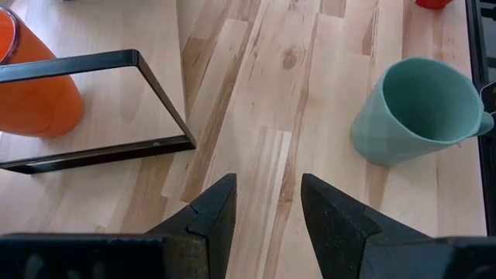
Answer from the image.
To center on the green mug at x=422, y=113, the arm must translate right.
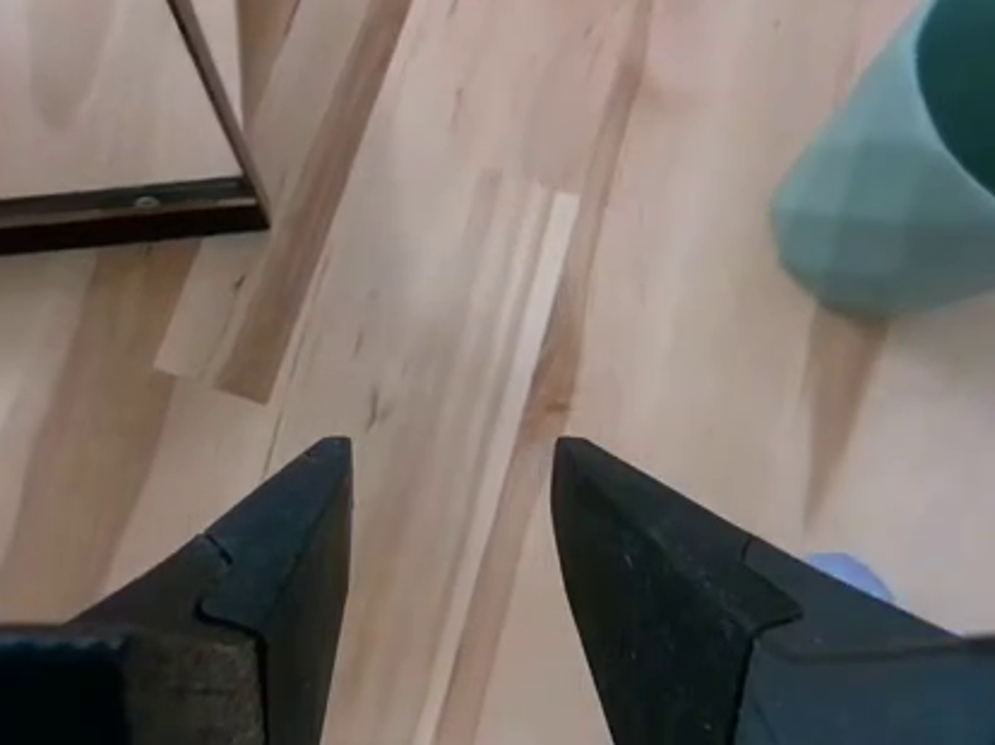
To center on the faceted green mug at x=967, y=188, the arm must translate right.
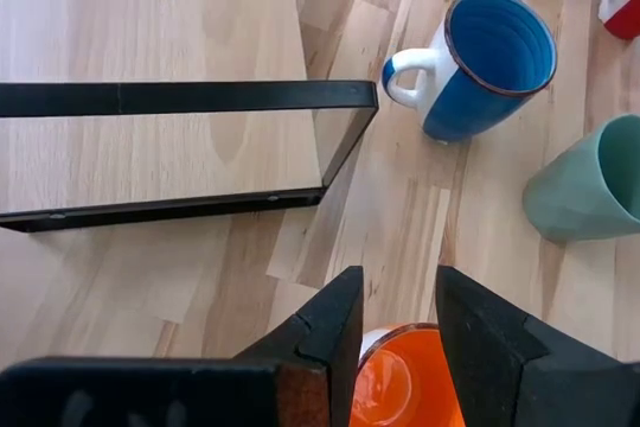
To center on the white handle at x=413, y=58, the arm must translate right.
